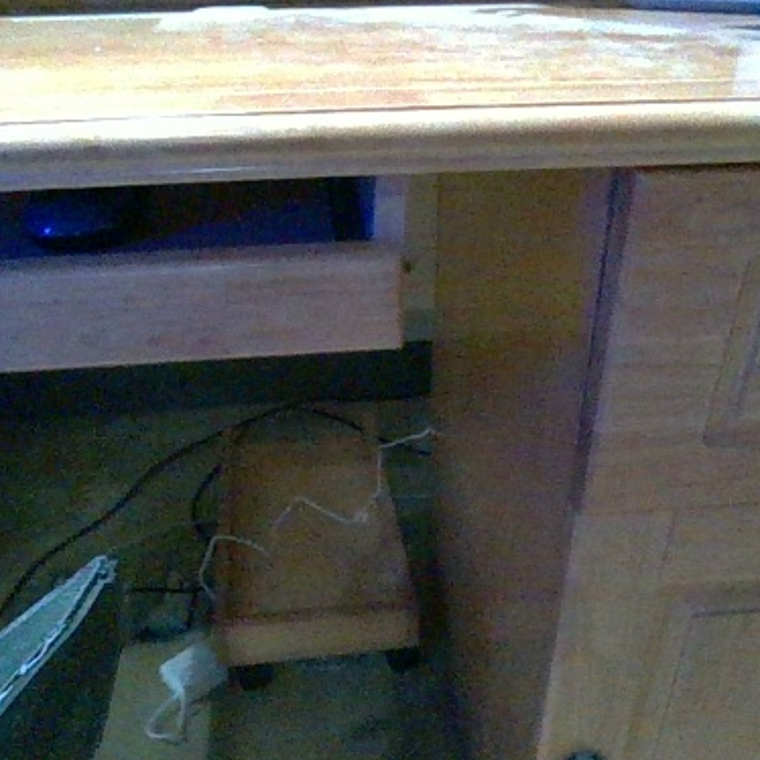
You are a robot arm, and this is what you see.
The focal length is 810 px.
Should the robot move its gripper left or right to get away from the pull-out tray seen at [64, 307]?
right
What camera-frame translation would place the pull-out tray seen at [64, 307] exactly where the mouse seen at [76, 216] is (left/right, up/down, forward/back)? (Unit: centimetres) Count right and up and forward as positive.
[0.4, 3.9, 0.3]
